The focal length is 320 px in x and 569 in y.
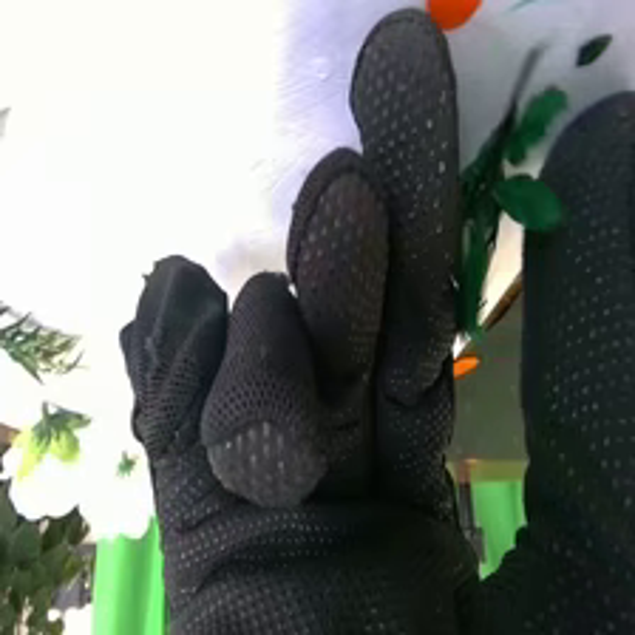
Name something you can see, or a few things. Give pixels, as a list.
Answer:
- leafy green stem (483, 219)

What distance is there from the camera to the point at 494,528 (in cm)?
129.4

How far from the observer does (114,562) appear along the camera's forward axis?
1.206 meters

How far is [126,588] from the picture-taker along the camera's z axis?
3.917ft

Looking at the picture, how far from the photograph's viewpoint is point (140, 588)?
1.203 m

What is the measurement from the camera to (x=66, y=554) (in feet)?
7.783

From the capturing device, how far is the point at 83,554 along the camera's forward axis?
2.511m
